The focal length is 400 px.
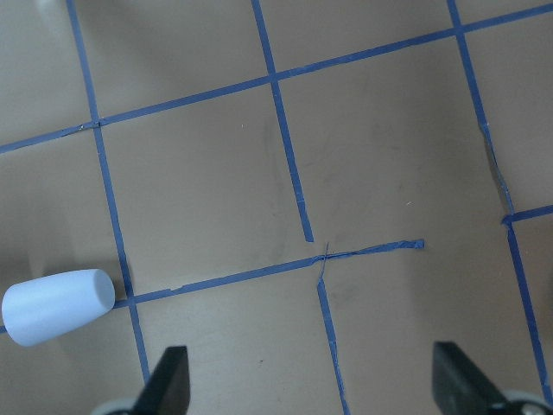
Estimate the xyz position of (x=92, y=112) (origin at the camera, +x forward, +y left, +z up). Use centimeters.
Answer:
(53.4, 24.7, 12.8)

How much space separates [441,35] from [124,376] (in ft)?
1.935

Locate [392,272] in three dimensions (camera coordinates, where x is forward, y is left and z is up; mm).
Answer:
(492, -141, -78)

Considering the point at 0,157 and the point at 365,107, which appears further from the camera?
the point at 0,157

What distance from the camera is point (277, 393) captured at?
19.73 inches

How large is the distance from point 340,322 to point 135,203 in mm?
305

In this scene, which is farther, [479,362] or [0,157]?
[0,157]

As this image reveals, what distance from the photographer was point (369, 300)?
0.494 meters

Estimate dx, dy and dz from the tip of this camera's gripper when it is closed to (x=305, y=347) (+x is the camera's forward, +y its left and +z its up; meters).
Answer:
(0.339, -0.022, -0.115)

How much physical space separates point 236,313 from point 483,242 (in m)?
0.315

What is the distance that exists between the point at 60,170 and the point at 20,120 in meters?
0.092

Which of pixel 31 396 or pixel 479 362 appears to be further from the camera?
pixel 31 396

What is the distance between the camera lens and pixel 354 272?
497mm

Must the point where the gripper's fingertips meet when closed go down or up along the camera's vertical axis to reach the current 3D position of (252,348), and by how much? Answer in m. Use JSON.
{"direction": "down", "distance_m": 0.119}

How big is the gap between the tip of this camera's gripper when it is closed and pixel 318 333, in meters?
0.354

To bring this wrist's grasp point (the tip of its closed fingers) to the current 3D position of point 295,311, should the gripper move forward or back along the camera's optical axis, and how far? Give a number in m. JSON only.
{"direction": "forward", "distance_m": 0.342}

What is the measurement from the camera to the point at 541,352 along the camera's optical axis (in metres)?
0.473

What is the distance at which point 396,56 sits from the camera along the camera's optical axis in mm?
500

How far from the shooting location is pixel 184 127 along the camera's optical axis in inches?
20.56

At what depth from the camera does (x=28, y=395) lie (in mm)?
532

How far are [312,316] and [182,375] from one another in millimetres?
378

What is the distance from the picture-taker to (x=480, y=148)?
48.7cm

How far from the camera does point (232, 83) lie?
518 mm

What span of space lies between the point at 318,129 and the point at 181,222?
21.2 cm

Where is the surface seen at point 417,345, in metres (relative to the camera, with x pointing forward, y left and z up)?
(0.487, -0.170, -0.166)
